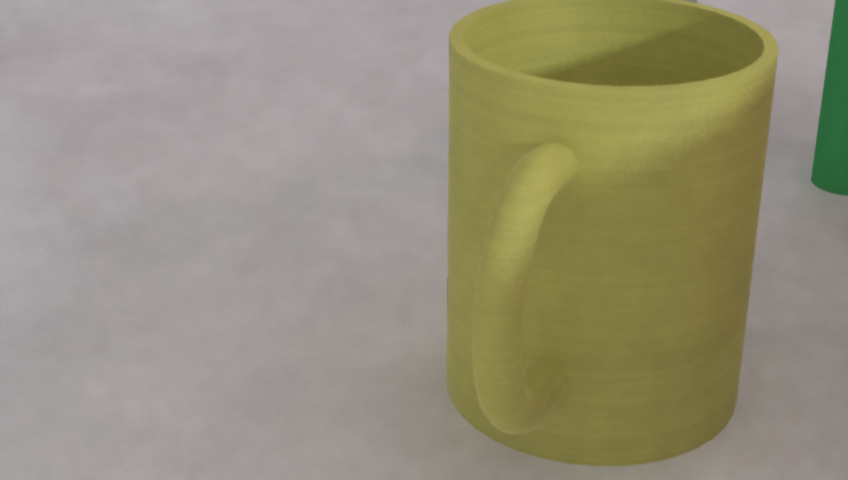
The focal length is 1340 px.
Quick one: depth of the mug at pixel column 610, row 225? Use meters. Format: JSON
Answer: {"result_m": 0.280}
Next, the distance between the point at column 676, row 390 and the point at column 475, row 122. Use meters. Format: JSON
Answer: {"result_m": 0.076}
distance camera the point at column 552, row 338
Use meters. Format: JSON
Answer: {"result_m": 0.295}
